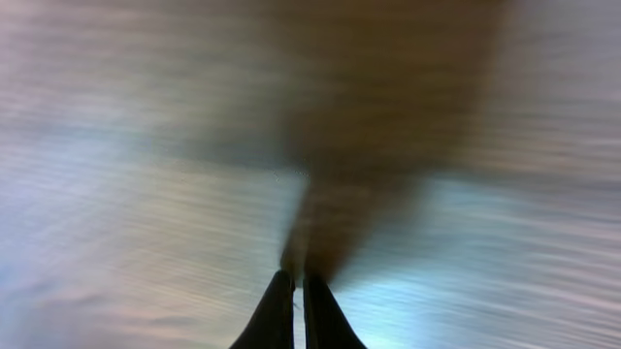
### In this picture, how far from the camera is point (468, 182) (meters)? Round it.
It's about 0.07 meters away.

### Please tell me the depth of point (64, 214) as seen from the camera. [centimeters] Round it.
The depth is 11 centimeters.

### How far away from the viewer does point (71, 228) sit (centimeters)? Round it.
Looks like 12 centimeters.

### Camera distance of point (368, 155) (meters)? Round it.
Close to 0.07 meters.

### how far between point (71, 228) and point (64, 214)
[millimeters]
Just about 7 millimeters.

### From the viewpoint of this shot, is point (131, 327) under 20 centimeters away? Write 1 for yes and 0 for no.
1

